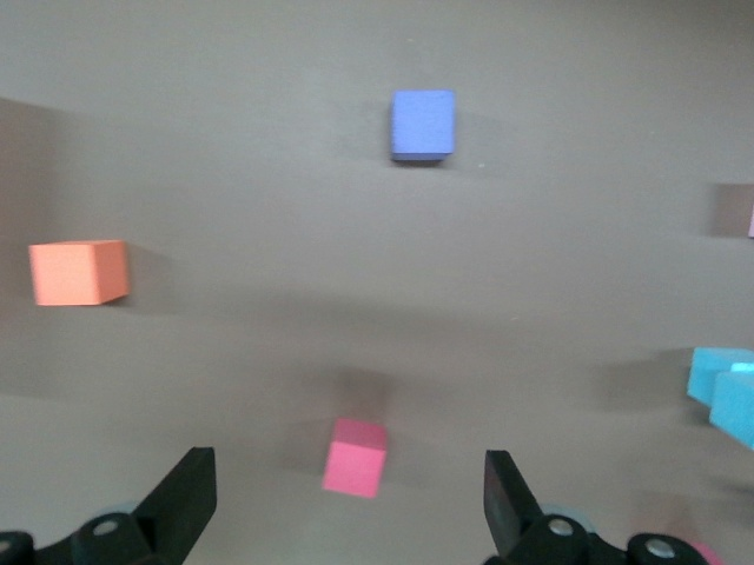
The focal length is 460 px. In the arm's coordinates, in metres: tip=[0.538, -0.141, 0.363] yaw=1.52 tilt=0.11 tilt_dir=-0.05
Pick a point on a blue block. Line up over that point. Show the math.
Blue block: pixel (422, 112)
Going straight down, the gripper lands at: (371, 280)
Gap right in the picture: about 0.053 m
Gap up in the picture: about 0.171 m
Picture right, in the arm's axes = (cos(yaw), sin(yaw)) = (cos(1.52), sin(1.52)) = (0.051, 0.999)
Picture up, in the arm's axes = (-sin(yaw), cos(yaw)) = (-0.999, 0.051)
Move = gap right * picture right + gap up * picture up = 0.053 * (0.051, 0.999) + 0.171 * (-0.999, 0.051) = (-0.168, 0.062) m
New position = tip + move = (0.538, -0.141) + (-0.168, 0.062) = (0.370, -0.079) m
Distance to move = sqrt((-0.168)^2 + 0.062^2) = 0.179 m
Lined up before the move (within 0.02 m)? 0.179 >= 0.02, so no
